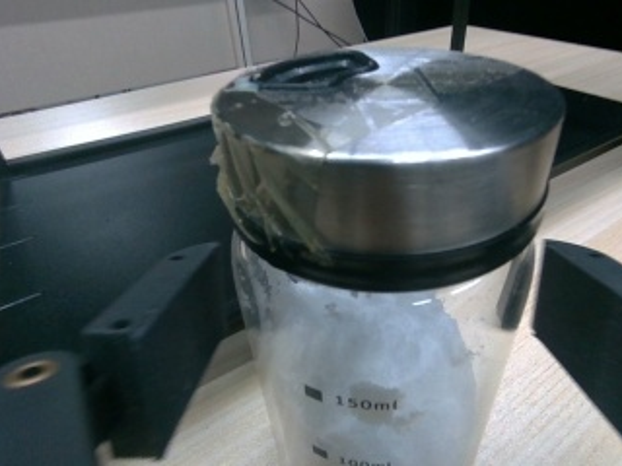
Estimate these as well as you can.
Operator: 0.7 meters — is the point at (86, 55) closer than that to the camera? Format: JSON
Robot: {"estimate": false}
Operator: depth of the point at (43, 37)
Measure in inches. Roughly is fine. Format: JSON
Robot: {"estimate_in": 47}
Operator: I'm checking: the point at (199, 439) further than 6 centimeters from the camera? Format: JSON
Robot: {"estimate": true}
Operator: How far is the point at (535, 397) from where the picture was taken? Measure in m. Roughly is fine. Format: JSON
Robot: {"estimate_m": 0.13}
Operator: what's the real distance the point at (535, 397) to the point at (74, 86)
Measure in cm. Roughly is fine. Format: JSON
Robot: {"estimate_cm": 146}
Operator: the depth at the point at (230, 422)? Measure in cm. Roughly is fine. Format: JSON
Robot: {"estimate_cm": 15}
